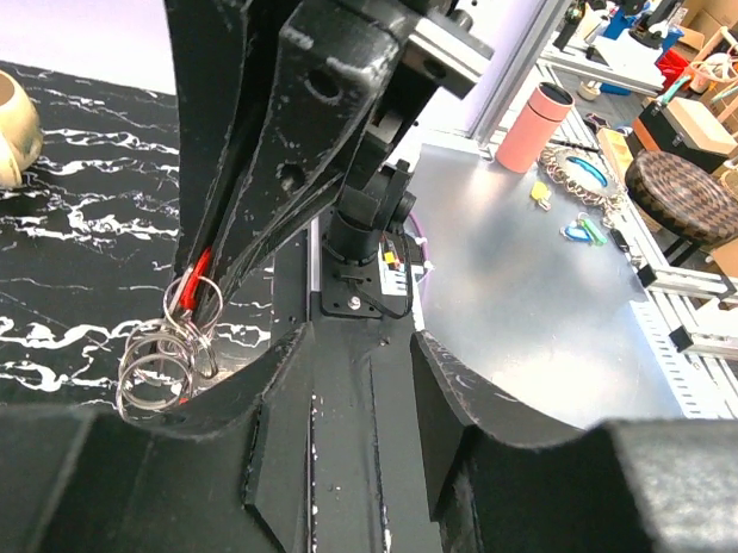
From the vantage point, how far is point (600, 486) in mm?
35

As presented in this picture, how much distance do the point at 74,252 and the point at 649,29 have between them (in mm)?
1480

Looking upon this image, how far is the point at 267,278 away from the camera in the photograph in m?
0.513

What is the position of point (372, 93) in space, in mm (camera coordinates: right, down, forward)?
(1, -38, 96)

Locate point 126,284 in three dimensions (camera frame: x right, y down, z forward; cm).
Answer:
(-24.0, 0.8, 45.9)

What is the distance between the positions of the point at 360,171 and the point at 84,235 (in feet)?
1.411

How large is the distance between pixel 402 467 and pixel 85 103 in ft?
1.935

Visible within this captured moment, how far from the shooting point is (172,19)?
10.2cm

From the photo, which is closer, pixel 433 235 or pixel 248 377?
pixel 248 377

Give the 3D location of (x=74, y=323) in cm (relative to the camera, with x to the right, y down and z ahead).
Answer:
(-26.8, 4.3, 42.0)

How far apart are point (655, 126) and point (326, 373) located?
106.06 inches

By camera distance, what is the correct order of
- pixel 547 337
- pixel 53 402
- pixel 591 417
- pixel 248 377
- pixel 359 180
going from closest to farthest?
pixel 248 377 < pixel 359 180 < pixel 53 402 < pixel 591 417 < pixel 547 337

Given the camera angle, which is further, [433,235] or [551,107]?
[551,107]

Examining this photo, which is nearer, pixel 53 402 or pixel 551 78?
pixel 53 402

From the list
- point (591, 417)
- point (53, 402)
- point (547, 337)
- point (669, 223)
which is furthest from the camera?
point (669, 223)

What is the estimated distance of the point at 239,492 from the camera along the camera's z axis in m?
0.071

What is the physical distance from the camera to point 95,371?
0.400 metres

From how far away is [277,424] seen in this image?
0.288 ft

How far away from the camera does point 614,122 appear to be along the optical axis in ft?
9.239

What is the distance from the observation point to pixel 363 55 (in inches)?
3.68

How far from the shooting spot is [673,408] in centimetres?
56.7

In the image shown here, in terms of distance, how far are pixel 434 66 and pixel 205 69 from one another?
0.176 feet

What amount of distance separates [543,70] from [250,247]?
1.189 metres
